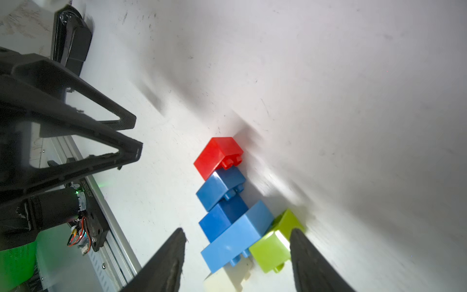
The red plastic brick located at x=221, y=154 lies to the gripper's left.
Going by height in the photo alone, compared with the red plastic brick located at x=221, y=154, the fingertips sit lower.
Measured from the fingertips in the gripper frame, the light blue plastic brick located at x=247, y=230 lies 1.0 centimeters to the right, 2.0 centimeters down and 2.1 centimeters forward.
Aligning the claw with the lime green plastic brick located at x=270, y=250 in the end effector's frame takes 2.6 centimeters to the right and 2.8 centimeters down.
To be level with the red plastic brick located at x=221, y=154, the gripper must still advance 5.0 centimeters.
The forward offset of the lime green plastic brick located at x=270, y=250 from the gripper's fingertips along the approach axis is 1.1 centimeters.
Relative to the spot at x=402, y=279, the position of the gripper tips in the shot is higher.
